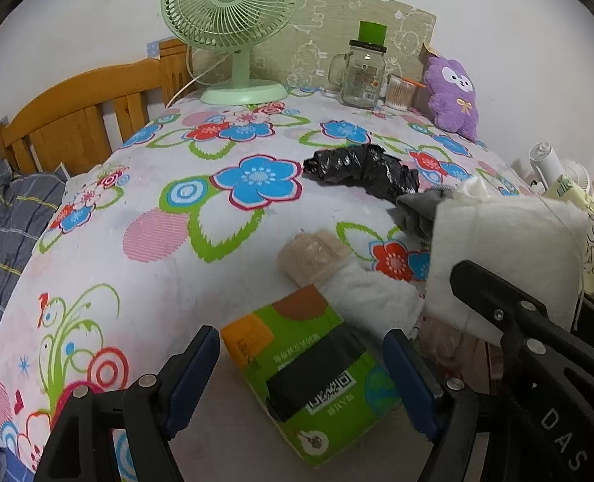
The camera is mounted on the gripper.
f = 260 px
For the point at x=373, y=246 and the point at x=254, y=301, whose distance to the camera is larger? Use a full sentence. As for the point at x=373, y=246 and the point at x=254, y=301, the farther away is the point at x=373, y=246.
For the point at x=184, y=70 and the point at x=181, y=462, whose distance to the camera is larger? Use a full sentence. As for the point at x=184, y=70 and the point at x=181, y=462, the farther away is the point at x=184, y=70.
For the point at x=351, y=70 and the point at x=178, y=279, whose distance to the camera is larger? Use a full sentence. As for the point at x=351, y=70 and the point at x=178, y=279, the farther away is the point at x=351, y=70.
distance the point at x=181, y=462 and the point at x=178, y=279
[inches] Use a full sentence. The real-world distance between the point at x=181, y=462 and the point at x=178, y=279 is approximately 4.2 inches.
how far away is the point at x=163, y=125 from the camera in this shot
[inches] Use a full sentence. Measured from the camera, the point at x=163, y=125 is 13.0 inches away.
